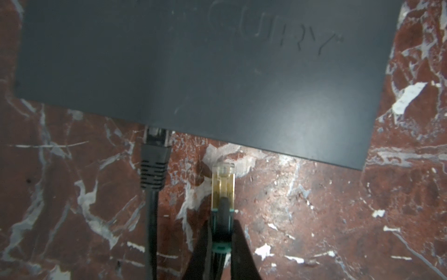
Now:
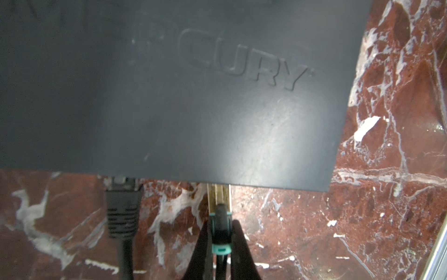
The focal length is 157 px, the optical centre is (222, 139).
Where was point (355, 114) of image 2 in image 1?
[389, 84]
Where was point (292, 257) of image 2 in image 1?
[332, 253]
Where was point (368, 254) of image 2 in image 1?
[440, 255]
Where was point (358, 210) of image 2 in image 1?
[415, 198]
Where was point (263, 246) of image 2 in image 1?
[294, 238]
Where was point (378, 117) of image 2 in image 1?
[424, 84]
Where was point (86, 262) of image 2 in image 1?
[128, 244]
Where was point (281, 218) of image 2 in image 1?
[312, 207]
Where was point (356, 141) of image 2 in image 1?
[397, 114]
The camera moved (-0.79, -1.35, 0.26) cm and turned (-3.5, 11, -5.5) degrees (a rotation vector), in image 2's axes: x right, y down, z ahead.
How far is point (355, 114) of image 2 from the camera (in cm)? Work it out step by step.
Match in image 1: (389, 84)
Lens distortion: small
With the camera's turn undone = (389, 84) rotated by (3.5, -11, 5.5) degrees = (341, 96)
Shift in y = 96 - 114 = -18 px
Pixels from centre = 96 - 139 = -43 px
Depth = (focal length * move down - pixels from centre * move ahead) / shift = (157 * (-1.35) - (-43) * 0.26) / (-18) = (-211.95 - (-11.18)) / (-18) = -200.77 / (-18) = 11.2 cm
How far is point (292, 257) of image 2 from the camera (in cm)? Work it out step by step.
Match in image 1: (332, 253)
Lens distortion: small, but non-square pixels can throw off triangulation
Depth ~ 11.9 cm
